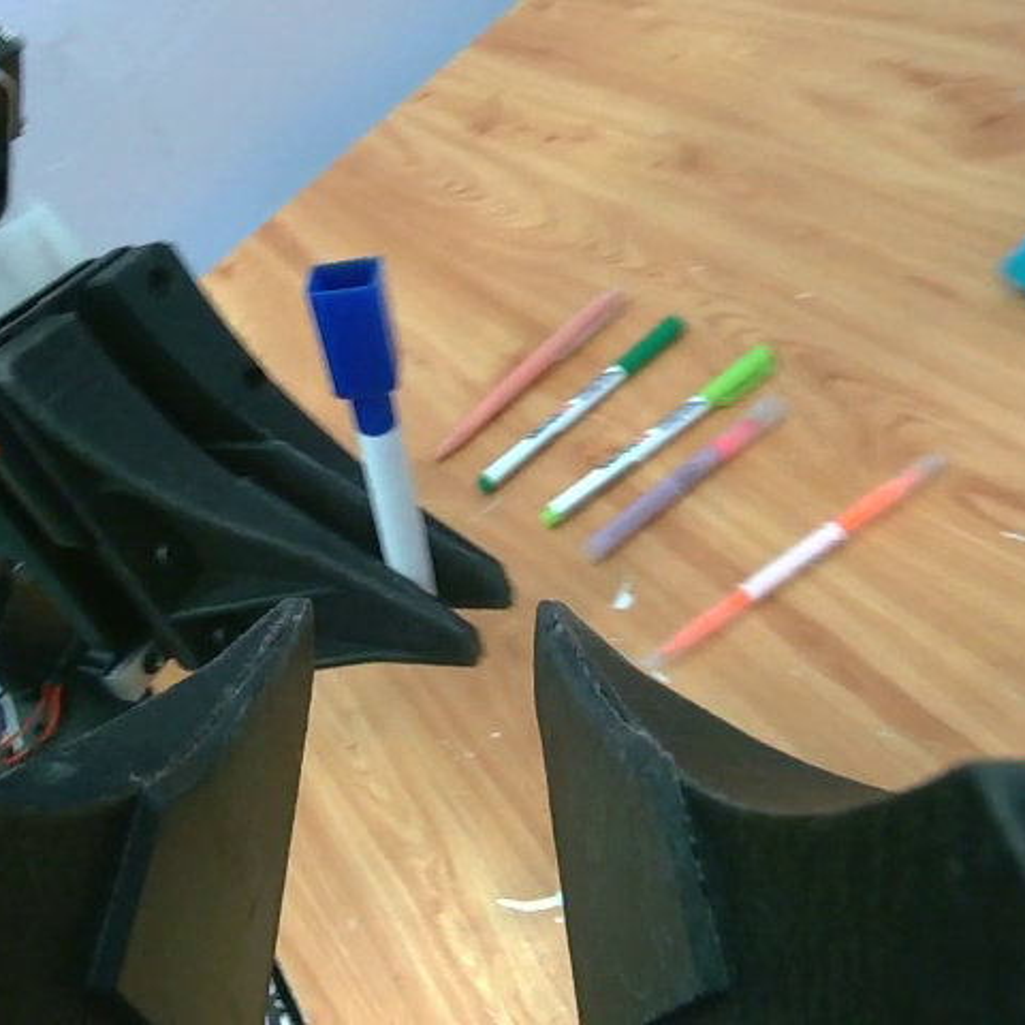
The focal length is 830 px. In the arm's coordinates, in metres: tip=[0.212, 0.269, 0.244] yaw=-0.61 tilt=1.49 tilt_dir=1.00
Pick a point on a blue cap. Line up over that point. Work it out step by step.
Blue cap: pixel (347, 308)
Spot straight below the gripper: (637, 871)
Gap right in the image ≈ 0.005 m, after correcting for the viewing angle (in raw pixels, the point is left of the landing spot)
Gap up in the image ≈ 0.041 m
Image right, in the arm's axes = (cos(yaw), sin(yaw)) = (cos(-0.61), sin(-0.61)) = (0.820, -0.573)
Image up, in the arm's axes = (-sin(yaw), cos(yaw)) = (0.573, 0.820)
Move = gap right * image right + gap up * image up = 0.005 * (0.820, -0.573) + 0.041 * (0.573, 0.820) = (0.028, 0.031) m
Goal = tip + move = (0.212, 0.269) + (0.028, 0.031) = (0.240, 0.300) m
Length of the move = sqrt(0.028^2 + 0.031^2) = 0.042 m
Lined up before moving (within 0.02 m)? 0.042 >= 0.02, so no
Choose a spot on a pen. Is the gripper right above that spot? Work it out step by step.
Pen: pixel (757, 364)
Spot straight below the gripper: (637, 871)
Gap right in the image ≈ 0.093 m
Gap up in the image ≈ 0.225 m
Image right, in the arm's axes = (cos(yaw), sin(yaw)) = (cos(-0.61), sin(-0.61)) = (0.820, -0.573)
Image up, in the arm's axes = (-sin(yaw), cos(yaw)) = (0.573, 0.820)
Move = gap right * image right + gap up * image up = 0.093 * (0.820, -0.573) + 0.225 * (0.573, 0.820) = (0.205, 0.131) m
Goal = tip + move = (0.212, 0.269) + (0.205, 0.131) = (0.417, 0.400) m
Length of the move = sqrt(0.205^2 + 0.131^2) = 0.243 m
Lined up (within 0.02 m)? 0.243 >= 0.02, so no
